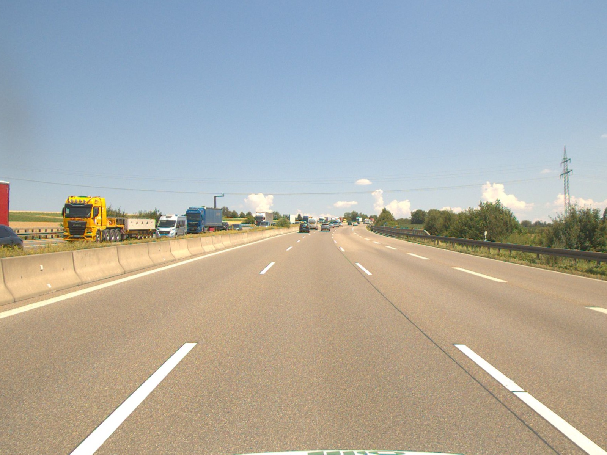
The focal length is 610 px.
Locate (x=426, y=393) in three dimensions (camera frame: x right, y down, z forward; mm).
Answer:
(1168, 1497, 5759)

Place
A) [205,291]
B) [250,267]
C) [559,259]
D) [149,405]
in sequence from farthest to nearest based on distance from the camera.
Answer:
[559,259]
[250,267]
[205,291]
[149,405]

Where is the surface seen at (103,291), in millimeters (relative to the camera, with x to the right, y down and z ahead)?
(-4583, 1395, 14174)

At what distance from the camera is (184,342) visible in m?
8.22

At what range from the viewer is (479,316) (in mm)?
10953

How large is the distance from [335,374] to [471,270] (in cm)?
1676

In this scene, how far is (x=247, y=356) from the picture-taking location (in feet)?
24.1

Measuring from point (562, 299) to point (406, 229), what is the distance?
55.7 m

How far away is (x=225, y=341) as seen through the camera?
8270mm

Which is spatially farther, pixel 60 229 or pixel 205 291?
pixel 60 229

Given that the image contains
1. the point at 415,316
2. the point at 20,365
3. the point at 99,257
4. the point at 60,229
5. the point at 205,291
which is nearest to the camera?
the point at 20,365

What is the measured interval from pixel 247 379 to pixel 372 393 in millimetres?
1291

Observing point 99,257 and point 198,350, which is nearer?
point 198,350

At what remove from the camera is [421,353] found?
751 centimetres

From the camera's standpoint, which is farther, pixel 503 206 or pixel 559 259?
pixel 503 206

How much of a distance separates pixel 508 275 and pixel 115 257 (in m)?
12.5

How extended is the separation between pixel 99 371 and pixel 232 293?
7700 mm

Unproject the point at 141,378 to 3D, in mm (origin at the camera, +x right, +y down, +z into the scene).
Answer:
(-1628, 1455, 6235)

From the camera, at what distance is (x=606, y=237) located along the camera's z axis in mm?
32303

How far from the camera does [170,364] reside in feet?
22.5

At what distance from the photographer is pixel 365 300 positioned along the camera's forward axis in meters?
12.9

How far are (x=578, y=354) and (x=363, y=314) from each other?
413 centimetres

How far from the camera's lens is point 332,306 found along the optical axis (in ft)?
39.2
